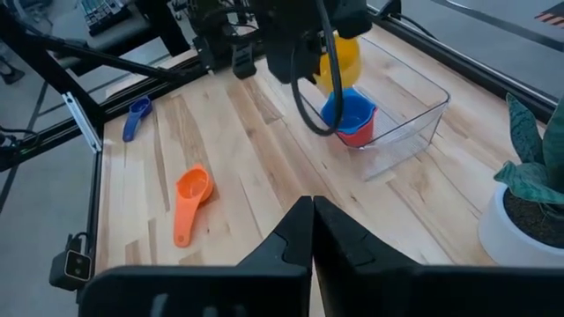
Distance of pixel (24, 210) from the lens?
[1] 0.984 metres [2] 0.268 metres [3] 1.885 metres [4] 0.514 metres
3
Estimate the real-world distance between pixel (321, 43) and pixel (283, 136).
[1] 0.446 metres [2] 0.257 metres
2
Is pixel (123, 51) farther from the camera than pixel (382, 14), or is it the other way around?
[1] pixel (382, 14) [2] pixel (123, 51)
2
